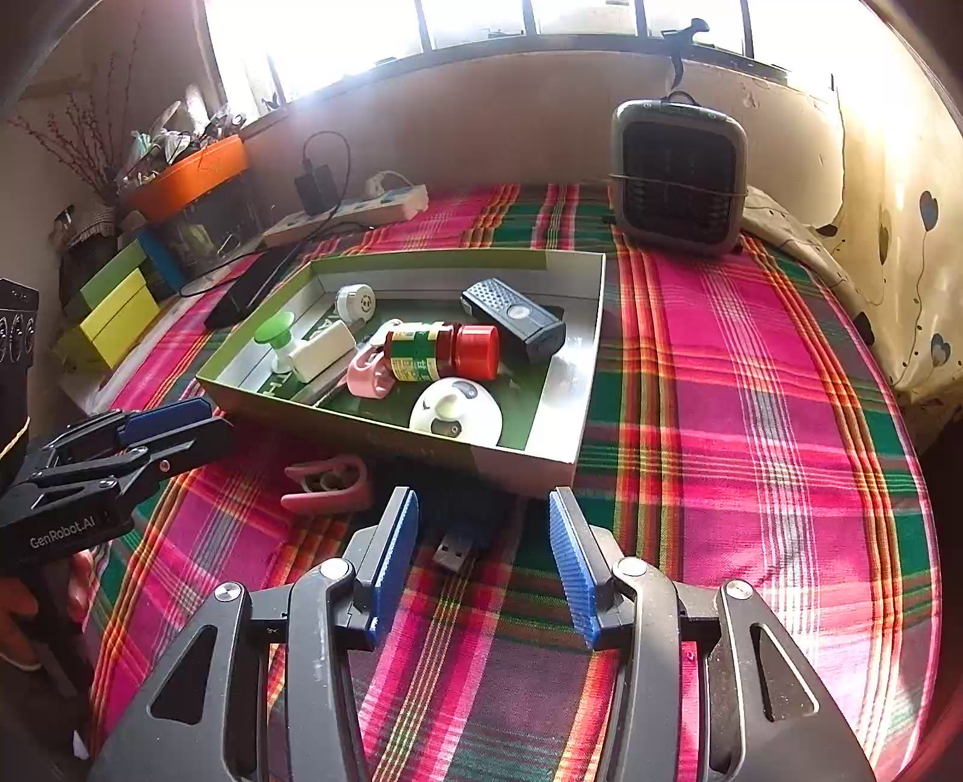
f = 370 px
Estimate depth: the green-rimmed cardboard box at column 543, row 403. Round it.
18 cm
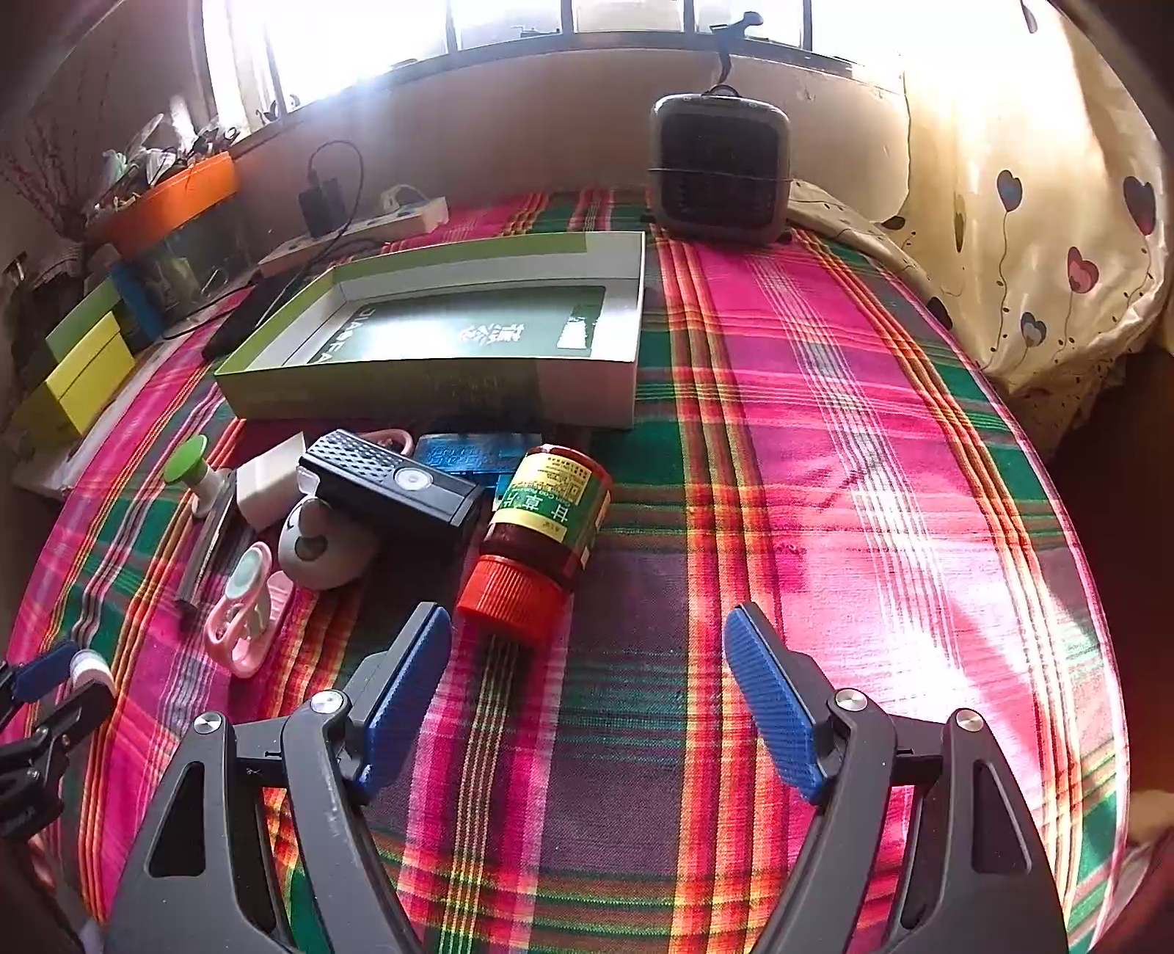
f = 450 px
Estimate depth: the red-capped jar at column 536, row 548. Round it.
12 cm
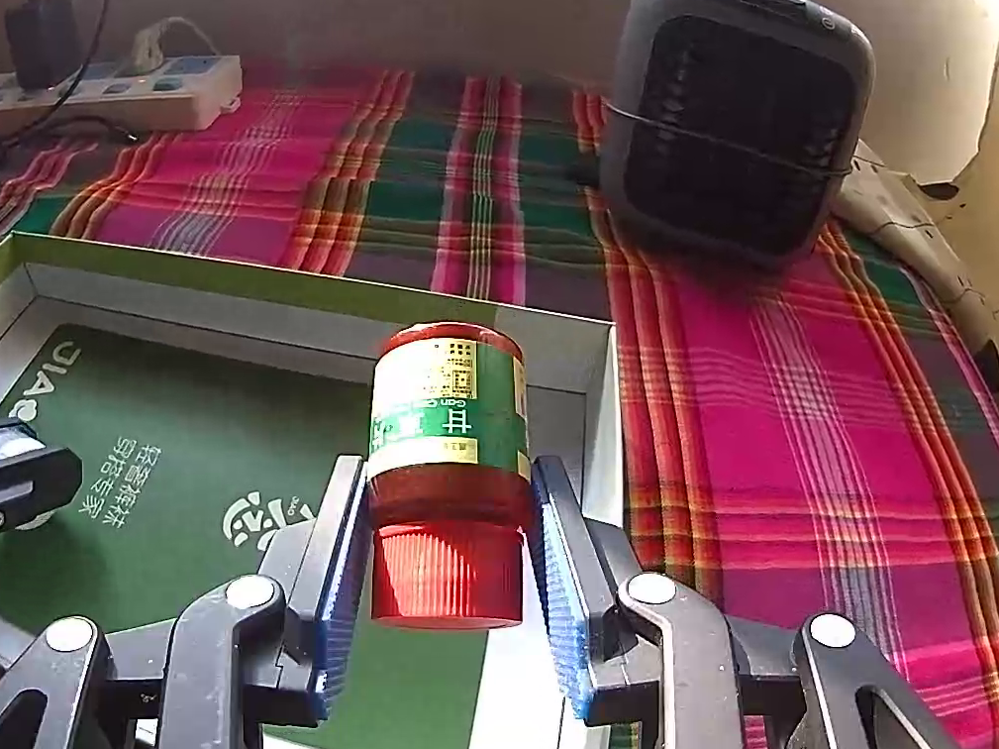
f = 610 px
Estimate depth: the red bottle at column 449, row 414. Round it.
11 cm
